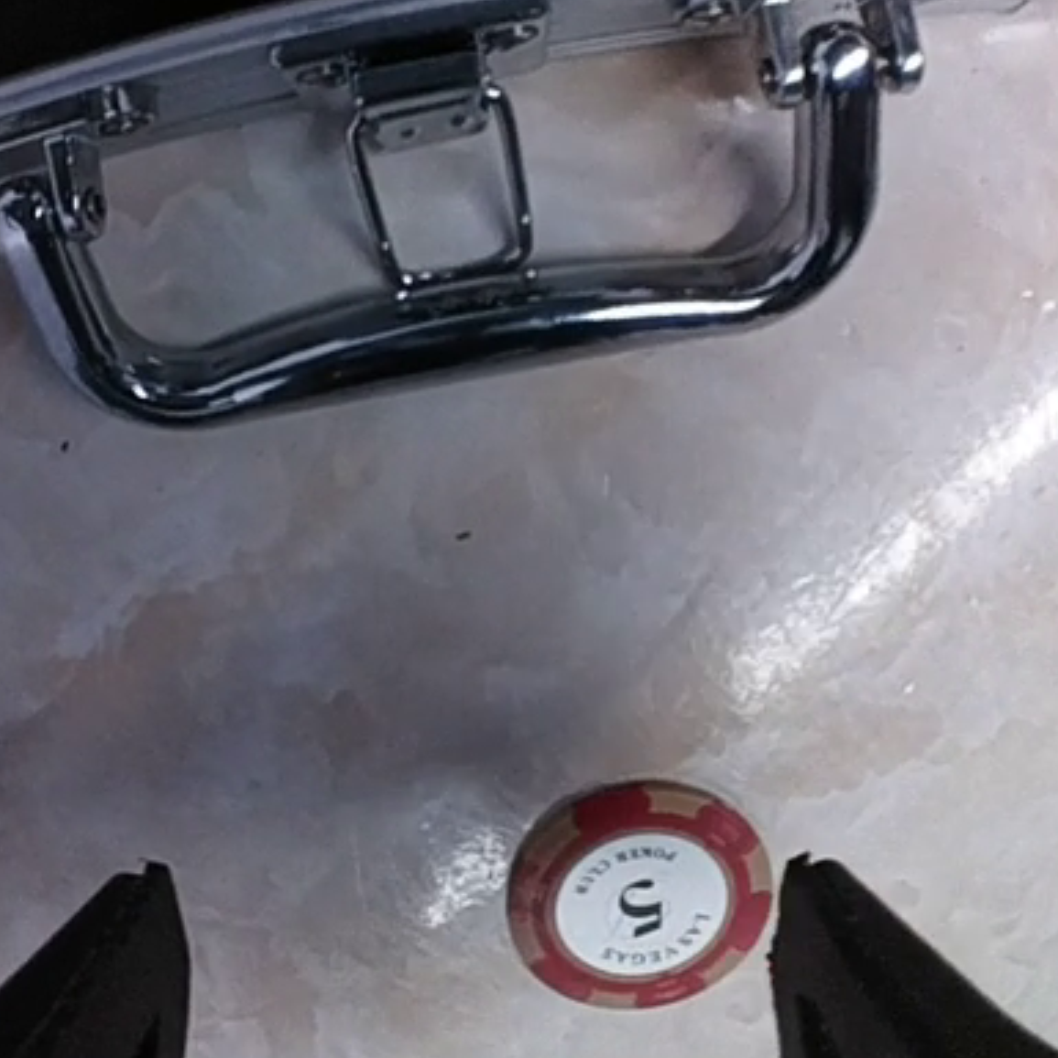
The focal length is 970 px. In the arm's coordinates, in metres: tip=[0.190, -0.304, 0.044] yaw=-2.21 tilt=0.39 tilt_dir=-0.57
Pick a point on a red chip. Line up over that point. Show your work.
Red chip: pixel (641, 880)
Where the gripper would land: (482, 780)
Error right in the picture ≈ 0.023 m
Error up in the picture ≈ -0.016 m
Picture right, in the arm's axes = (cos(yaw), sin(yaw)) = (cos(-2.21), sin(-2.21)) = (-0.597, -0.803)
Picture up, in the arm's axes = (-sin(yaw), cos(yaw)) = (0.803, -0.597)
Move = error right · picture right + error up · picture up = 0.023 · (-0.597, -0.803) + (-0.016) · (0.803, -0.597) = (-0.027, -0.009) m
New position = tip + move = (0.190, -0.304) + (-0.027, -0.009) = (0.163, -0.313) m
Distance to move = √((-0.027)² + (-0.009)²) = 0.028 m
Lined up to begin with (within 0.02 m)? 0.028 ≥ 0.02, so no
